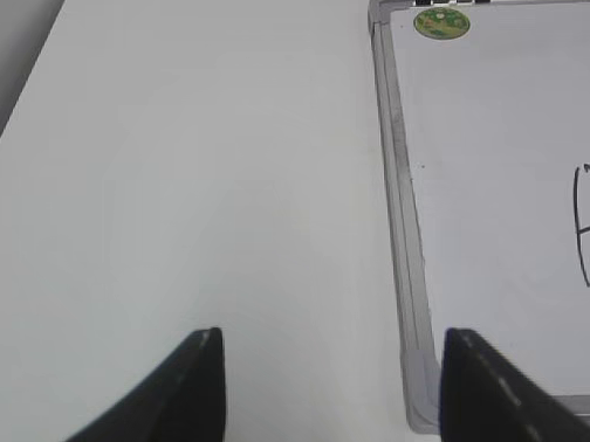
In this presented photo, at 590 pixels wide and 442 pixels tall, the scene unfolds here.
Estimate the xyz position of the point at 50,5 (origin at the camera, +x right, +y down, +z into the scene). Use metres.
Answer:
(-0.290, -0.257, 0.700)

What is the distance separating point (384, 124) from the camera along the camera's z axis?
0.51 m

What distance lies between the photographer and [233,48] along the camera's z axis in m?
0.60

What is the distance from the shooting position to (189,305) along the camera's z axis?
410 mm

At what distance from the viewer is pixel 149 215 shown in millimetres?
464

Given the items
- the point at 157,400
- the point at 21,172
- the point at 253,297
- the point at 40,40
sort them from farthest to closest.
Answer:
the point at 40,40, the point at 21,172, the point at 253,297, the point at 157,400

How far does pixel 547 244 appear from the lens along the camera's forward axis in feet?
1.37

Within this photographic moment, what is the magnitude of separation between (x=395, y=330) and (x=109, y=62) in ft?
1.33

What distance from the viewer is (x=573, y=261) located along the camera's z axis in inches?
16.05

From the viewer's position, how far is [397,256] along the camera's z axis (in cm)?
42.1

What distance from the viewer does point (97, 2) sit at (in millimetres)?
670

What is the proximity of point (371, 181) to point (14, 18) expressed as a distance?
0.44 metres

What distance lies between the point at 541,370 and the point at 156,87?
420 millimetres

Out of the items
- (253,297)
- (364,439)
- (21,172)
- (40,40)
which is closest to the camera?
(364,439)

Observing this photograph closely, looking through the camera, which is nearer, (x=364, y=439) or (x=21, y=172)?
(x=364, y=439)

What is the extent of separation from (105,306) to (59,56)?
0.32m

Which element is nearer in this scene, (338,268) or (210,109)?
(338,268)

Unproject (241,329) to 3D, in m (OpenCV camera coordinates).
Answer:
(-0.036, 0.074, 0.397)

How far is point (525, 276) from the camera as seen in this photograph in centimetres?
40.3

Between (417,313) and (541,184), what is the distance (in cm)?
15.9

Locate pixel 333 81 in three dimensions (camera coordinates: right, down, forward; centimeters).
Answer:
(3.7, -13.5, 55.3)

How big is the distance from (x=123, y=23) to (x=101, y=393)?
426 millimetres

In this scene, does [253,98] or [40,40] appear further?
[40,40]
